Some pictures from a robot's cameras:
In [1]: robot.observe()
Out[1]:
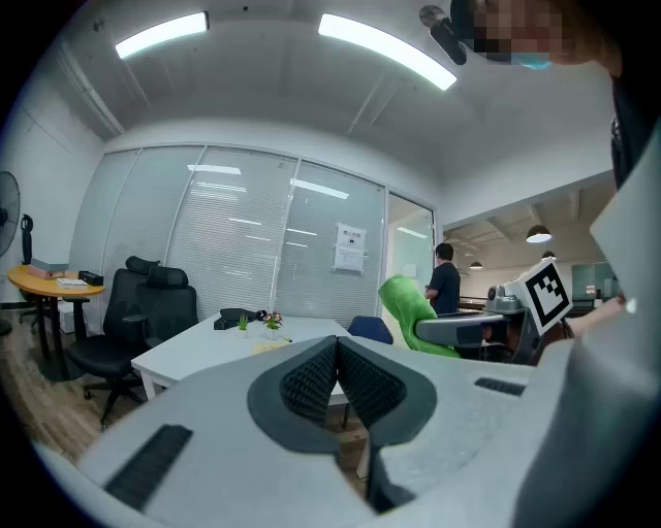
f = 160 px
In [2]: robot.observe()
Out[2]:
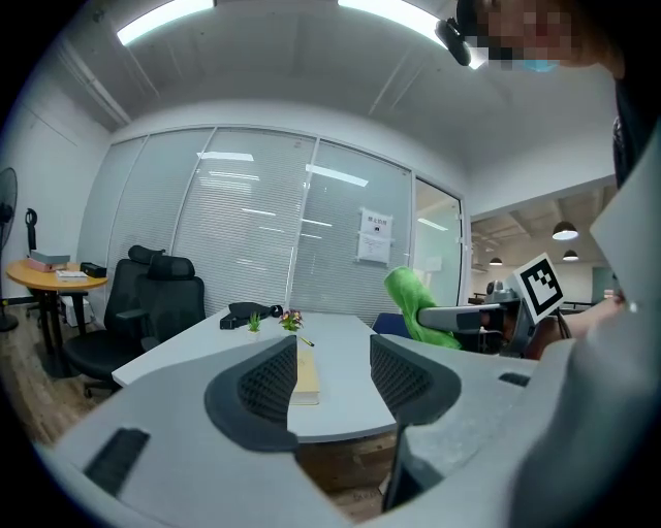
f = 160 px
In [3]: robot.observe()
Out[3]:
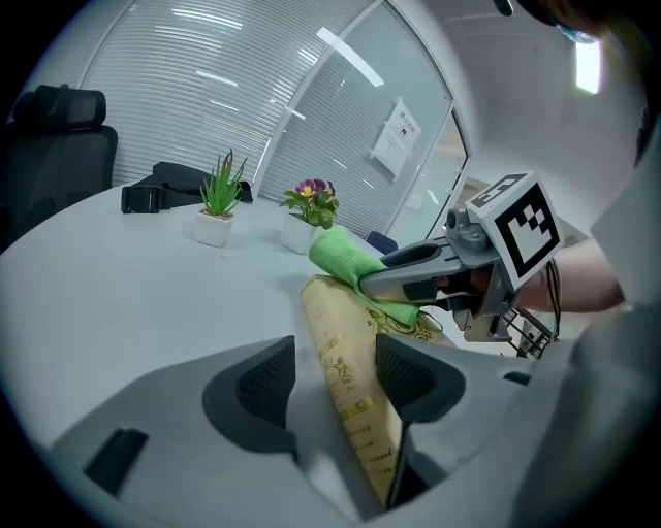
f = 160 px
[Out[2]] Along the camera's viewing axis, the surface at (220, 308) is 3 feet out.
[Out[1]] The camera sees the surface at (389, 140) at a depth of 6 feet.
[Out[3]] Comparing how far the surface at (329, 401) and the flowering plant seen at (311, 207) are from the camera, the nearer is the surface at (329, 401).
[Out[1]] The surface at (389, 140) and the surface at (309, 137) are 4 feet apart.
